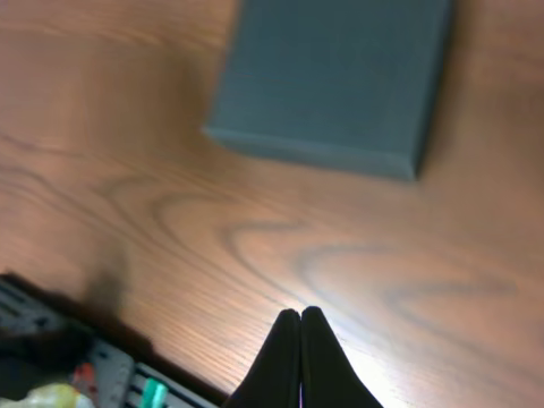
1. How much distance separates the camera from the point at (143, 129)? A rough figure will do.
508 mm.
2. depth of the point at (390, 343)
A rough figure will do.
337 mm.
3. camera to the point at (254, 171) distance pls
A rough figure will do.
426 mm.
4. How far does the point at (1, 22) lie from the point of view of this shot? A rough figure will do.
695 mm.
